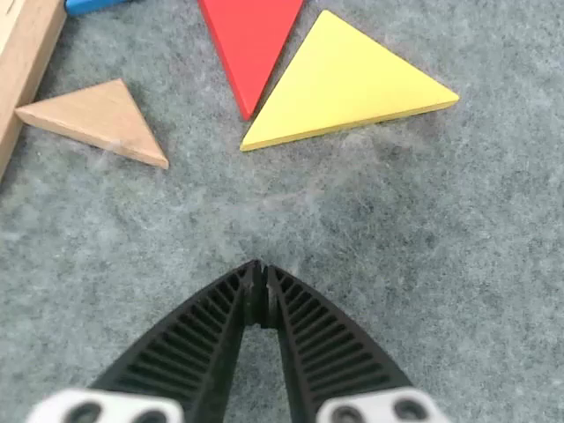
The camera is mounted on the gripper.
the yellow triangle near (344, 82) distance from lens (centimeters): 16
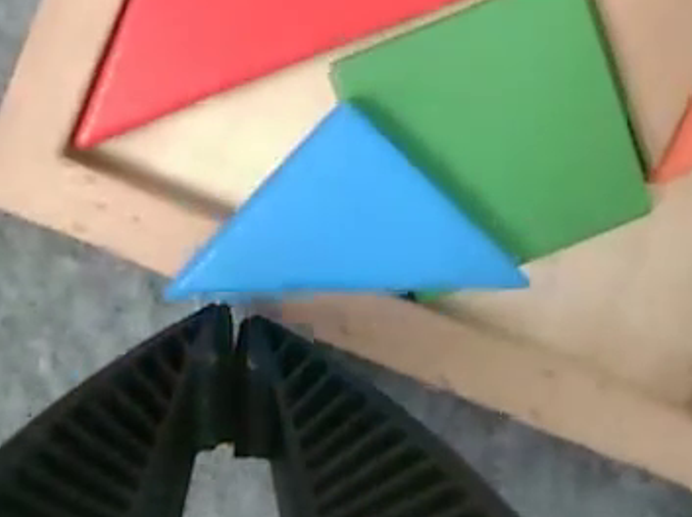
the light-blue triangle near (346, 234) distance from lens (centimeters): 12
